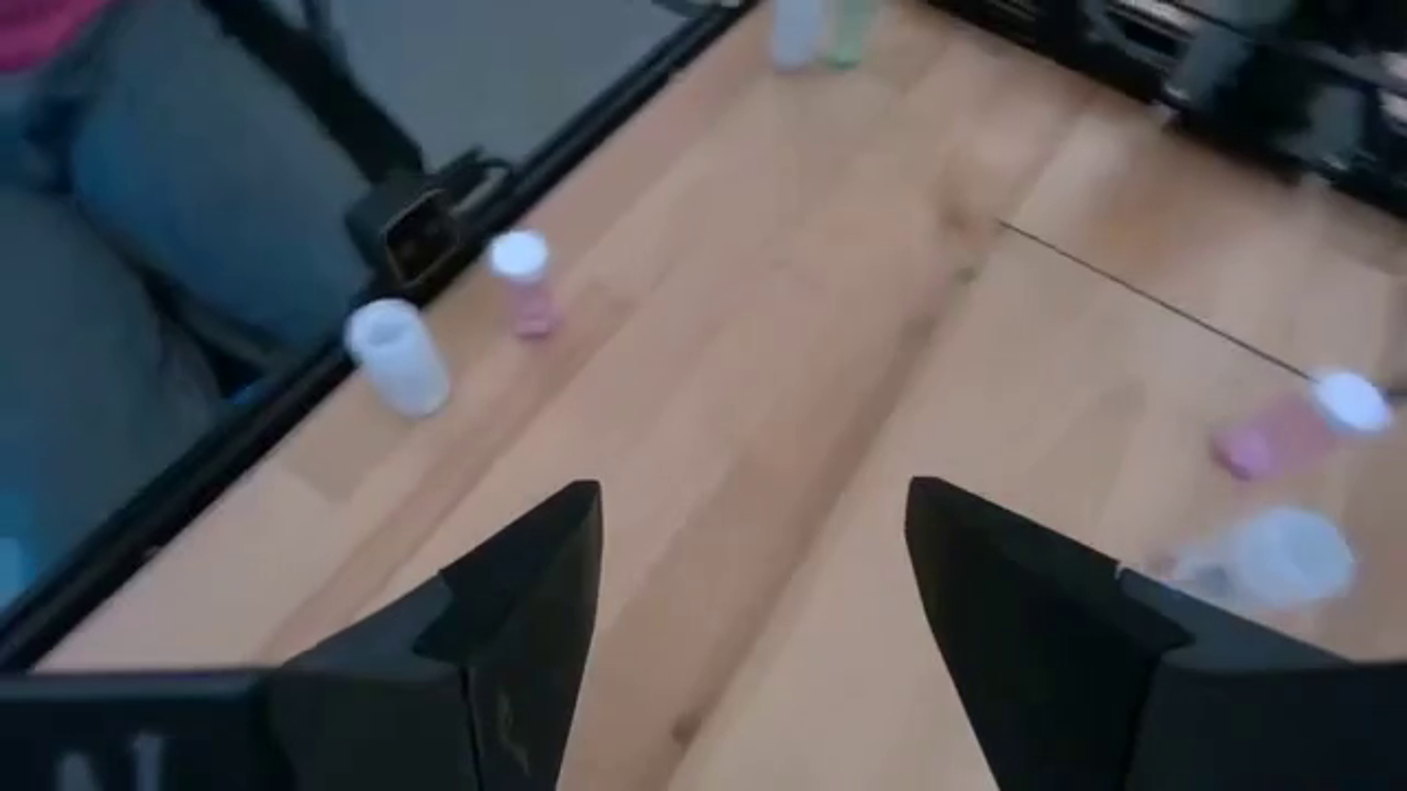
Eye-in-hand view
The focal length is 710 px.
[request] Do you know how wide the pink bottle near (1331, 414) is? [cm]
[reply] In reality, the pink bottle near (1331, 414) is 2.9 centimeters wide.
